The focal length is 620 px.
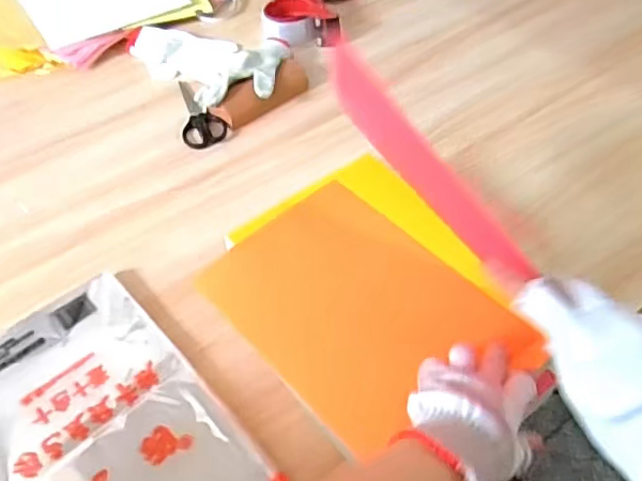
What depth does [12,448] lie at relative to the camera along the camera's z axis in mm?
594

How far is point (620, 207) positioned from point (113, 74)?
781mm

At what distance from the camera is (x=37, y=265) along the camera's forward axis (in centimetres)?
75.4

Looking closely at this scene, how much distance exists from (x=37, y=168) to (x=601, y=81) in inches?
35.07

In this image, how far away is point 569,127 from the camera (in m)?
0.961

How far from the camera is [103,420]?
24.45 inches

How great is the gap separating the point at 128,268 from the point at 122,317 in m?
0.088

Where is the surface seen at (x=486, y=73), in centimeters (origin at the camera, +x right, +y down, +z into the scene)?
(26.9, -27.4, 103.0)

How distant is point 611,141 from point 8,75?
3.110 ft

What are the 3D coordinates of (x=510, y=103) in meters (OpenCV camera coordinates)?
(0.296, -0.215, 0.988)

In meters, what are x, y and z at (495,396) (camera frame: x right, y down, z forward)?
(0.129, 0.116, 0.470)

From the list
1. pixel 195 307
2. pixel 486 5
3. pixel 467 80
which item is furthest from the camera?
pixel 486 5

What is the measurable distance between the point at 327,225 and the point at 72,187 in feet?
1.301

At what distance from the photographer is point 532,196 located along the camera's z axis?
866 mm

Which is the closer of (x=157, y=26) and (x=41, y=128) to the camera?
(x=41, y=128)

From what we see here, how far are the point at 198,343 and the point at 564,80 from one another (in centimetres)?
73.0

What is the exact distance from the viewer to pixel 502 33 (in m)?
1.097

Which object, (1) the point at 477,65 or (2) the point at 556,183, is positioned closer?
(2) the point at 556,183

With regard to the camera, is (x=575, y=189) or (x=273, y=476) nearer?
(x=273, y=476)

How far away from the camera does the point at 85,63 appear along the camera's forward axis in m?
0.997

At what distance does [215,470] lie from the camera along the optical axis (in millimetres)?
593

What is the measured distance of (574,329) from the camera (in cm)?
39.3

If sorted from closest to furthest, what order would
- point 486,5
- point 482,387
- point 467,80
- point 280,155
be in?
1. point 482,387
2. point 280,155
3. point 467,80
4. point 486,5
